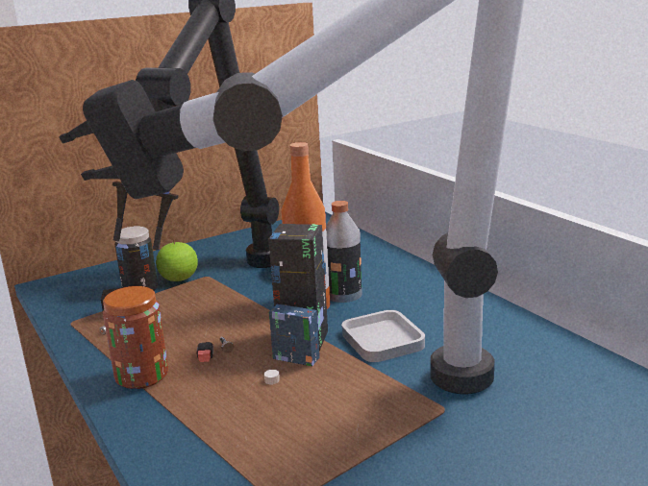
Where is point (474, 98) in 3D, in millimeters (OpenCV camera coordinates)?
(190, -183, 924)

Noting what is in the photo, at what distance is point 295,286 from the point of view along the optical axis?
1147 millimetres

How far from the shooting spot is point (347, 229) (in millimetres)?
1307

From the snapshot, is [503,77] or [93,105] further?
[503,77]

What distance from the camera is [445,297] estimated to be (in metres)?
1.035

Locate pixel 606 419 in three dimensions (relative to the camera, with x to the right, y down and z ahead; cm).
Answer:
(37.9, 23.7, 97.7)

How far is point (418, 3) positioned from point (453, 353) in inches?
19.45

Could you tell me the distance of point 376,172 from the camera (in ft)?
5.496

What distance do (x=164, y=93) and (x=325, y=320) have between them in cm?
44.2

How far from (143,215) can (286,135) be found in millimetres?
382

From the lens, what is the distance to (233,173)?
1698 millimetres

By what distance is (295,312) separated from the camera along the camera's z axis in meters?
1.127

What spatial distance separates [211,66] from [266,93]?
887 mm

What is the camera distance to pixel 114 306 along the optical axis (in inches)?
41.71

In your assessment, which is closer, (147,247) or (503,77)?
(503,77)

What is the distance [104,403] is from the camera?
108.0 cm

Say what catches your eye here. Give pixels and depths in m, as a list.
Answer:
- tray (383, 335): 1.218 m
- plug (205, 352): 1.167 m
- box (300, 270): 1.134 m
- bottle (343, 255): 1.314 m

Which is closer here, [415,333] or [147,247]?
[415,333]
